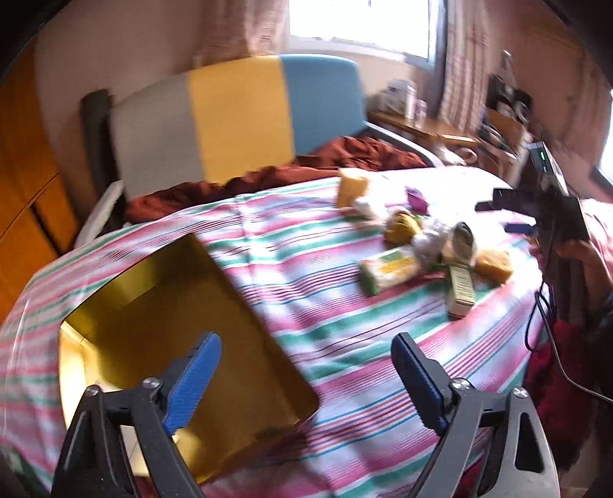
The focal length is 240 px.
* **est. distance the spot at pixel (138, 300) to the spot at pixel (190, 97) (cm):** 82.3
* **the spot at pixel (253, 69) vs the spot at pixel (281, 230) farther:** spot at pixel (253, 69)
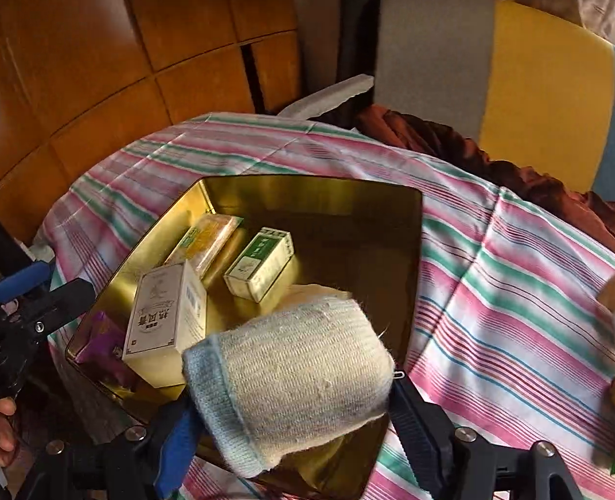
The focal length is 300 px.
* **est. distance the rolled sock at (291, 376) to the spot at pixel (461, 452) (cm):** 5.6
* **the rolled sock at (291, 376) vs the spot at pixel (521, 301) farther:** spot at pixel (521, 301)
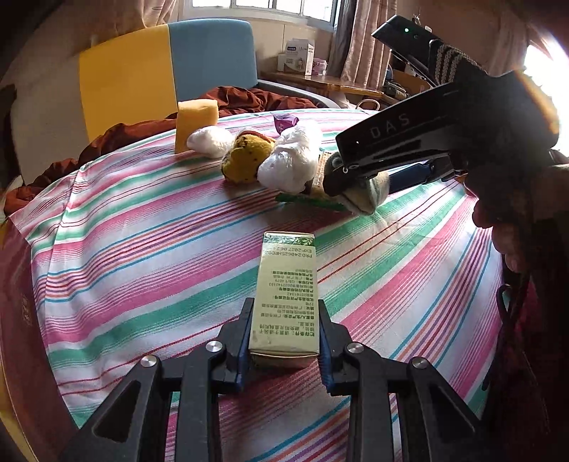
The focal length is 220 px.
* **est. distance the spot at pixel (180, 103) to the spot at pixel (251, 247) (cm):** 22.8
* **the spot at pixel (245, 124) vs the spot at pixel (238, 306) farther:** spot at pixel (245, 124)
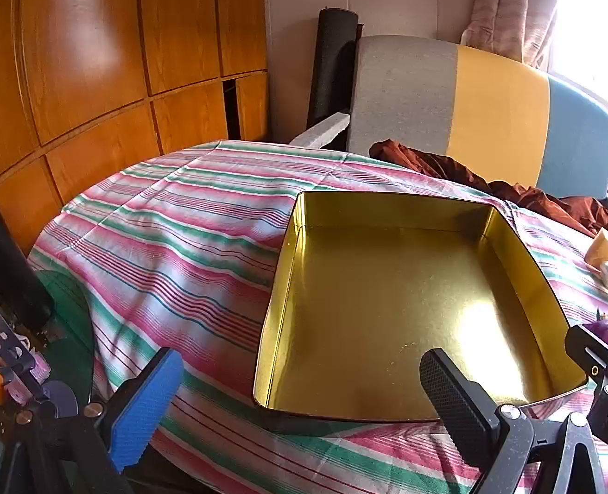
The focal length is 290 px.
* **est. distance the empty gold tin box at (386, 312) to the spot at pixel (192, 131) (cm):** 96.2
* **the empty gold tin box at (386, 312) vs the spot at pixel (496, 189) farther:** spot at pixel (496, 189)
